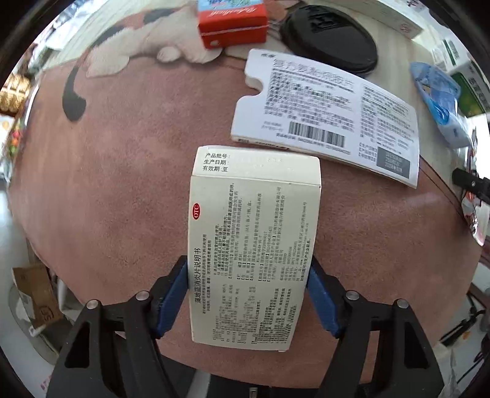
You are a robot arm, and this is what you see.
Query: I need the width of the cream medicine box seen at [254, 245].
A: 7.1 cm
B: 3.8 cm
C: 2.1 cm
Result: A
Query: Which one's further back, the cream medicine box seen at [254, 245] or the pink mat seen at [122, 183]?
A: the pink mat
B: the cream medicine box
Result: A
